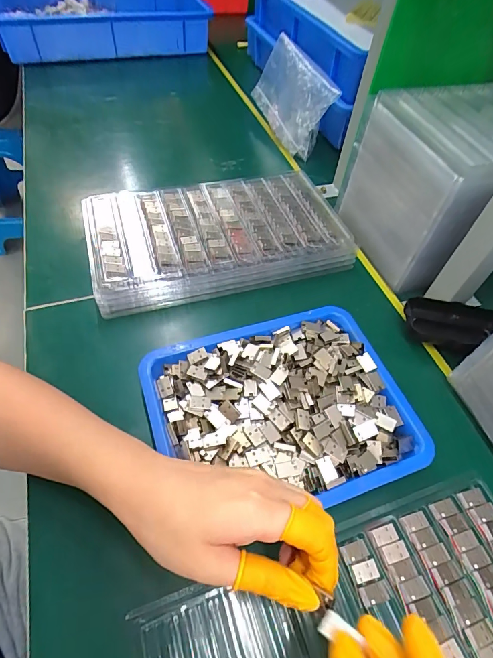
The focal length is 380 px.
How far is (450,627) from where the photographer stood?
0.255m

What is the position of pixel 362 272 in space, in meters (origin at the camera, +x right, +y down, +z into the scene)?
(0.141, -0.069, 0.456)

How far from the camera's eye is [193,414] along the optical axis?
32.3cm

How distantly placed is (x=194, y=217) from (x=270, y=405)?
0.853 feet

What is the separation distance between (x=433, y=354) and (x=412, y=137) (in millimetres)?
290

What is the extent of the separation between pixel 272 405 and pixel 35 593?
211mm

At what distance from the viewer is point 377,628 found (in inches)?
7.37

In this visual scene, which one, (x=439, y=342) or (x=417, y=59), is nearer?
(x=439, y=342)

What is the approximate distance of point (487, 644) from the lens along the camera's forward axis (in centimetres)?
25.2

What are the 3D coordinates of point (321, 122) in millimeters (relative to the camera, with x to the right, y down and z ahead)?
(113, -311, 569)

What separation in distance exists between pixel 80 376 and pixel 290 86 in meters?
0.544

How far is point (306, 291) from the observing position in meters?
0.453

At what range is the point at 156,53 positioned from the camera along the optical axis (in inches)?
32.86

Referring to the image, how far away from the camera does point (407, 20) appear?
393mm

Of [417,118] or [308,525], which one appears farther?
[417,118]

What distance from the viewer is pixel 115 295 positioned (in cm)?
38.2

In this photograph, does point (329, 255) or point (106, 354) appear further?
point (329, 255)

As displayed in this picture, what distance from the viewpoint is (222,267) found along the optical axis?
0.406 m

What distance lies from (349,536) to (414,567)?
1.95 inches

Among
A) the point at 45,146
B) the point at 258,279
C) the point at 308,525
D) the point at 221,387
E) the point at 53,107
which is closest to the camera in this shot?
the point at 308,525

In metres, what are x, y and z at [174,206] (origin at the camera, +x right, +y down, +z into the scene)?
(-0.088, -0.150, 0.461)

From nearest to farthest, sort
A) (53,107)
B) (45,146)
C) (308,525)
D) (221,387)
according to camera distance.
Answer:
(308,525) < (221,387) < (53,107) < (45,146)

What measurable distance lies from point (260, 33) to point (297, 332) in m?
0.702
